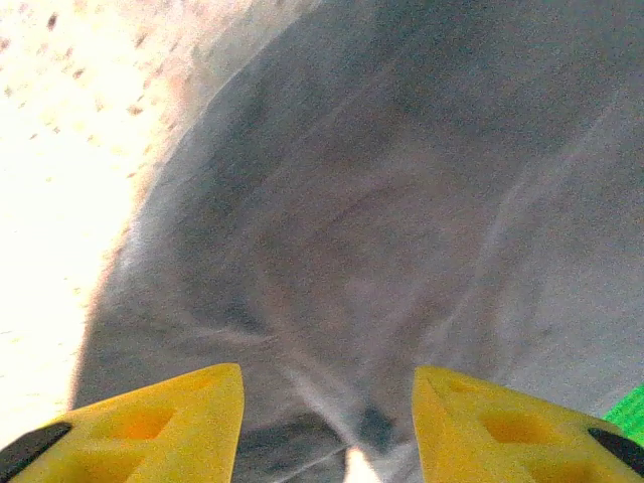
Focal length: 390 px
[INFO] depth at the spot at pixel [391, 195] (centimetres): 18.9
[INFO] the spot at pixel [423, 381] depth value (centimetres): 8.4
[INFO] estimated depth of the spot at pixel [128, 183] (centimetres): 13.1
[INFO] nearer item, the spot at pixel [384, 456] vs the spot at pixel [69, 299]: spot at pixel [69, 299]
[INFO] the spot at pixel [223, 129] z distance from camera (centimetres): 13.4
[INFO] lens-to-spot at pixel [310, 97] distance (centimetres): 14.0
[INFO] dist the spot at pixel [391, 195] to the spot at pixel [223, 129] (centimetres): 8.9
